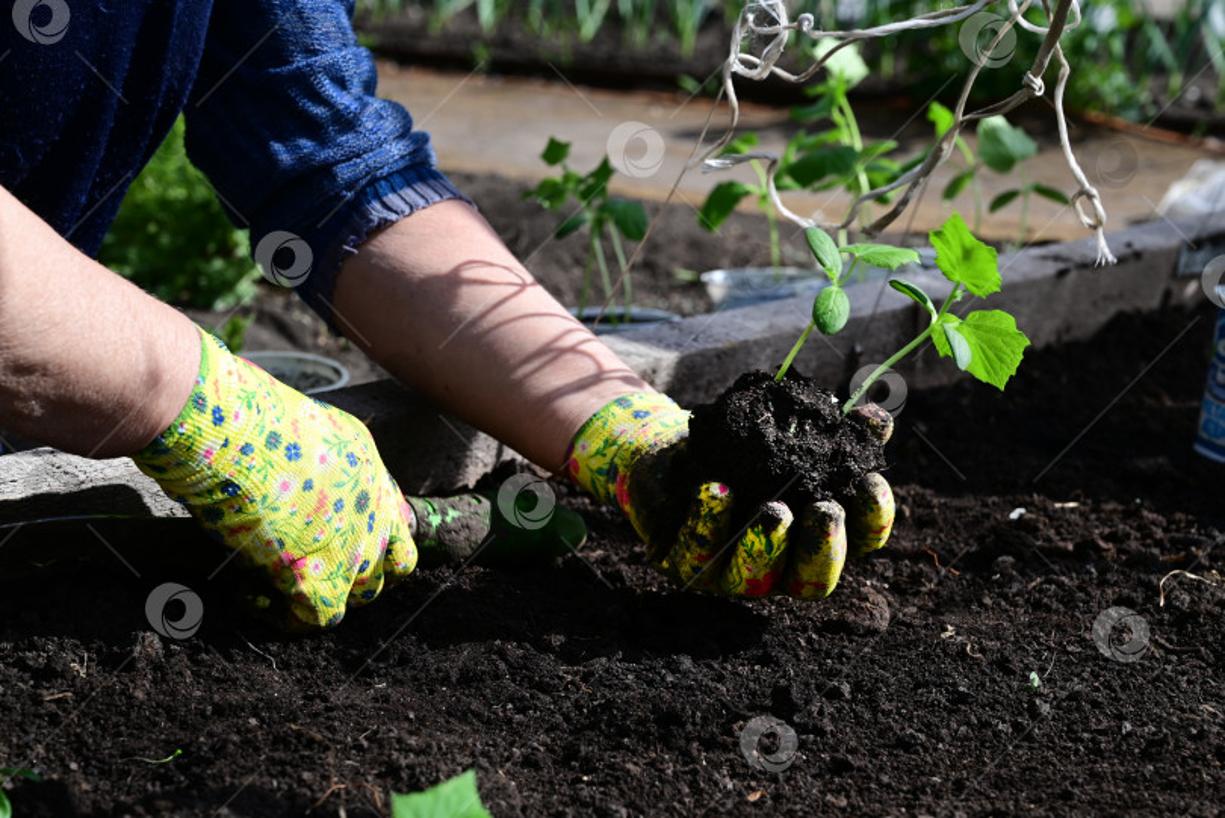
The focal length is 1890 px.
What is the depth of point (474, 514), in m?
1.165
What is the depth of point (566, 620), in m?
1.100
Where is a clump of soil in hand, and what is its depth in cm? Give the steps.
Position in the image: (781, 442)
Edge pixels: (690, 428), (883, 457)
Apparent span = √((883 − 690)² + (457 − 428)²) = 195 px
Physical span ≈ 10.9 cm
Depth = focal length × physical span / apparent span = 1890 × 10.9 / 195 = 105.6 cm
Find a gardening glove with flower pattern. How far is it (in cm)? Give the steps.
Position in the image: (707, 514)
Edge pixels: (570, 454), (870, 551)
Apparent span = √((870 − 570)² + (551 − 454)²) = 315 px
Physical span ≈ 17.6 cm
Depth = focal length × physical span / apparent span = 1890 × 17.6 / 315 = 105.6 cm
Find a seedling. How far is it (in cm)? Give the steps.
Position in the image: (945, 328)
Edge pixels: (812, 253), (1024, 334)
Apparent span = √((1024 − 812)² + (334 − 253)²) = 227 px
Physical span ≈ 12.4 cm
Depth = focal length × physical span / apparent span = 1890 × 12.4 / 227 = 103.2 cm
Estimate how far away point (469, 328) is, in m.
1.183
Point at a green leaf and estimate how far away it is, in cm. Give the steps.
Position in the image: (442, 800)
Edge pixels: (392, 806), (480, 796)
Apparent span = √((480 − 392)² + (806 − 796)²) = 89 px
Physical span ≈ 3.9 cm
Depth = focal length × physical span / apparent span = 1890 × 3.9 / 89 = 82.8 cm
